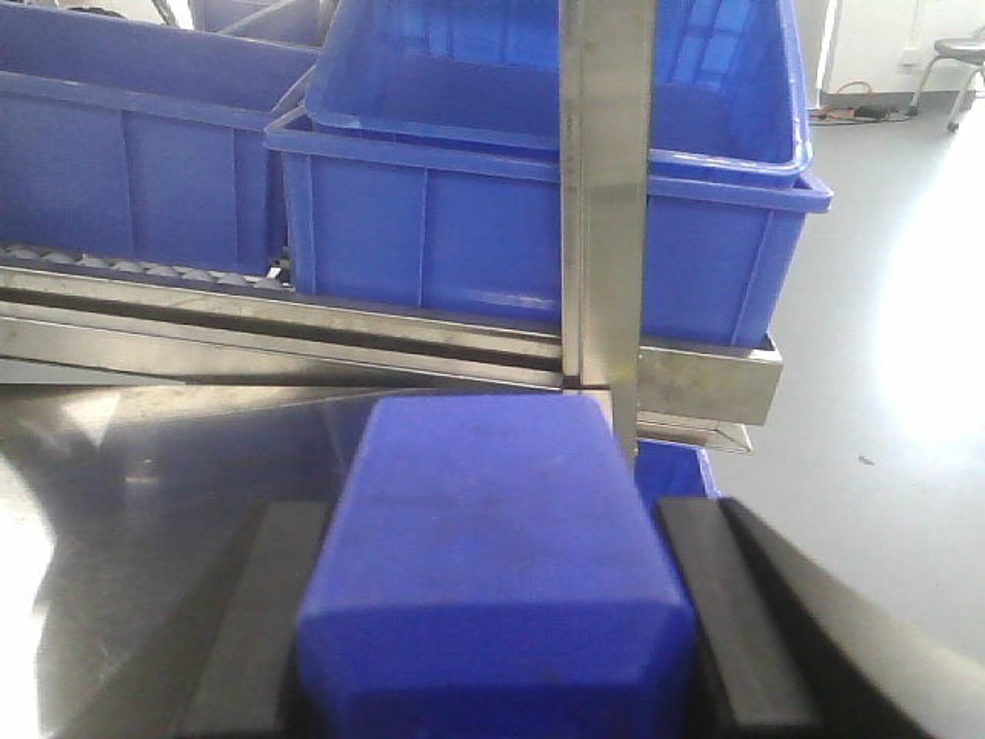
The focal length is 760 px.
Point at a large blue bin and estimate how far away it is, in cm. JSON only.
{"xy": [134, 157], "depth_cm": 70.8}
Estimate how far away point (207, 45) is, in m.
0.911
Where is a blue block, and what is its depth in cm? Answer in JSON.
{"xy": [497, 593], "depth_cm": 7.9}
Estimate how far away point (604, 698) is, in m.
0.077
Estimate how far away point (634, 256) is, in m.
0.586
